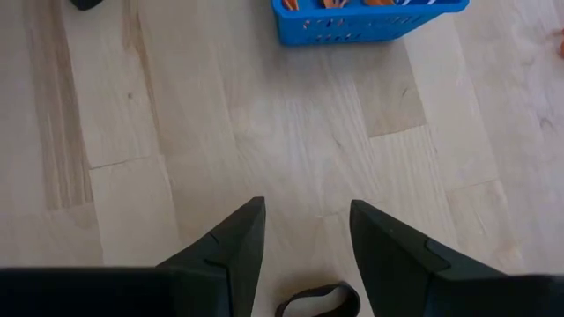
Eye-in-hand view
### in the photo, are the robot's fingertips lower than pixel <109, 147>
Yep

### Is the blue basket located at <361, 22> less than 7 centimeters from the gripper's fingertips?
Nope

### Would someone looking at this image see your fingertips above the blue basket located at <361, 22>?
Nope

